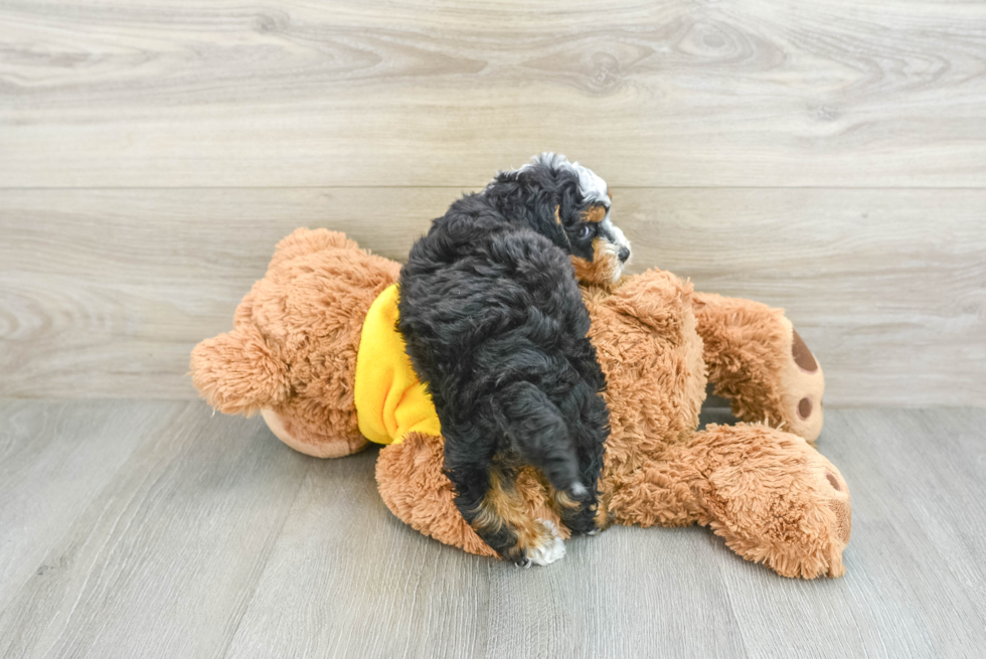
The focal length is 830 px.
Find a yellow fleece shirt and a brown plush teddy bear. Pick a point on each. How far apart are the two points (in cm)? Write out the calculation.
Yellow fleece shirt: pixel (388, 380), depth ≈ 66.9 cm
Brown plush teddy bear: pixel (649, 399), depth ≈ 65.6 cm
Difference across the image ≈ 20.9 cm
Depth difference = 66.9 - 65.6 = 1.3 cm
Distance = √(difference across the image² + depth difference²) = √(20.9² + 1.3²) = 20.9 cm
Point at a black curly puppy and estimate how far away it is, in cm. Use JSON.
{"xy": [515, 347], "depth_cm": 54.0}
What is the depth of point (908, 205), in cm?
74.6
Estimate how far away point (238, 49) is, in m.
0.73
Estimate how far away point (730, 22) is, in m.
0.70
